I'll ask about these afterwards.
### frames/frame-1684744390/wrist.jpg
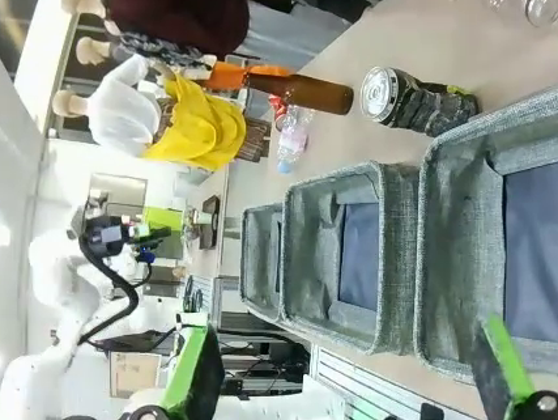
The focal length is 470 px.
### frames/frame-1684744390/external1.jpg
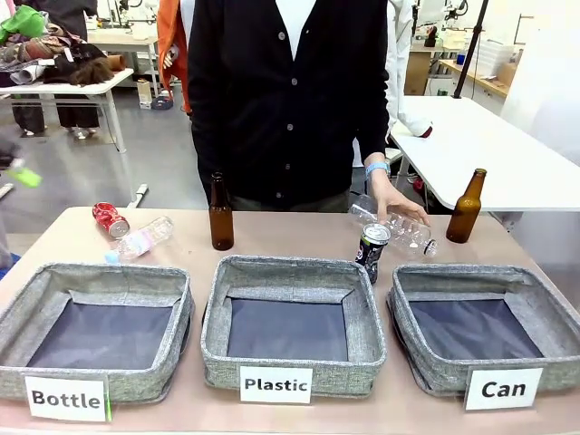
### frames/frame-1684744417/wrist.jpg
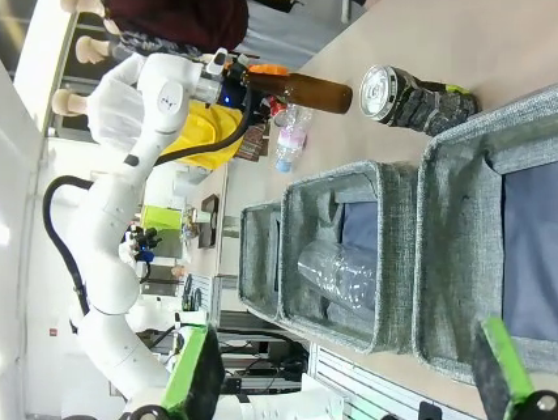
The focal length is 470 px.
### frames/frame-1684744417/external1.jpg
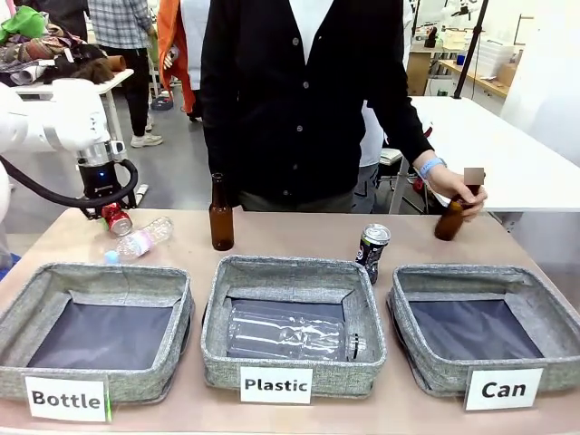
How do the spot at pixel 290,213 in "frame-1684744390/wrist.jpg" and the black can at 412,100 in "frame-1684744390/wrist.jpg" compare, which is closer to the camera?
The black can at 412,100 in "frame-1684744390/wrist.jpg"
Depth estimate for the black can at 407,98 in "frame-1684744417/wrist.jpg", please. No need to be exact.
445 mm
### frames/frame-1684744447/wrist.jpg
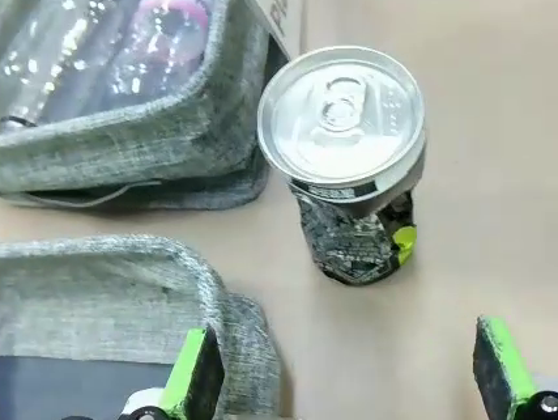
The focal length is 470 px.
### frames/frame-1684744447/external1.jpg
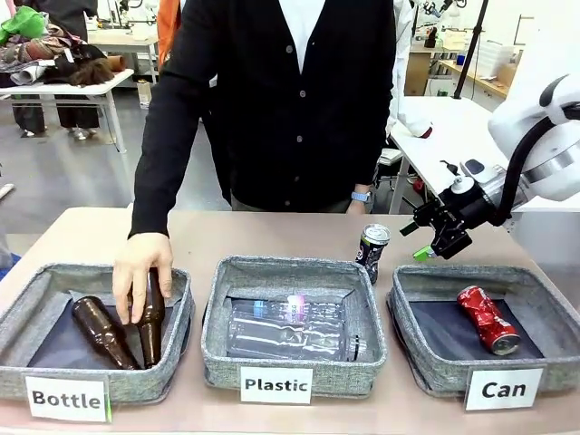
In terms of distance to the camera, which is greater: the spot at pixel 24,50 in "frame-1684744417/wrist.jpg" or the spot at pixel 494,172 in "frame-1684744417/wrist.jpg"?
The spot at pixel 24,50 in "frame-1684744417/wrist.jpg"
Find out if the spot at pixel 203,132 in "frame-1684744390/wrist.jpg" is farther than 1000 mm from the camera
Yes
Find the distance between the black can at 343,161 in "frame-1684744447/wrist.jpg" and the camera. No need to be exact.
142 mm
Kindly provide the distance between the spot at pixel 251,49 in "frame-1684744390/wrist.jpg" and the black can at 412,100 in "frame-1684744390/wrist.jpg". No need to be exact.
1876 mm
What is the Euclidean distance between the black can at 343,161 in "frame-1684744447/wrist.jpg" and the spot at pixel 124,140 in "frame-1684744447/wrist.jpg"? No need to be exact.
130 mm
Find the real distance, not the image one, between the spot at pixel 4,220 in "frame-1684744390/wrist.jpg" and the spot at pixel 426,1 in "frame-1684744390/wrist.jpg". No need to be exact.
4701 mm
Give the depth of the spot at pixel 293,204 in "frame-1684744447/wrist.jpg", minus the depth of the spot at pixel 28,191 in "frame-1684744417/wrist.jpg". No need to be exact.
-4804 mm
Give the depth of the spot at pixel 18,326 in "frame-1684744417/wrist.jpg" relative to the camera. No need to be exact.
4886 mm
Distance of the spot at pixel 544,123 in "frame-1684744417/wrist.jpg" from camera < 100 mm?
No
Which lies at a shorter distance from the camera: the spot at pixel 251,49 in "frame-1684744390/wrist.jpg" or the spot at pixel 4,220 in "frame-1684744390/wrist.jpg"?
The spot at pixel 251,49 in "frame-1684744390/wrist.jpg"
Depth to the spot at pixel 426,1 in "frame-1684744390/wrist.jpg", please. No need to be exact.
604 mm
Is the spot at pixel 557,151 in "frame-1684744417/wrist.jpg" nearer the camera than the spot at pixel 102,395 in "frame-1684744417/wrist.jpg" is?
Yes
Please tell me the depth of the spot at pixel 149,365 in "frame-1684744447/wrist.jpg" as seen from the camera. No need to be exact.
244 mm
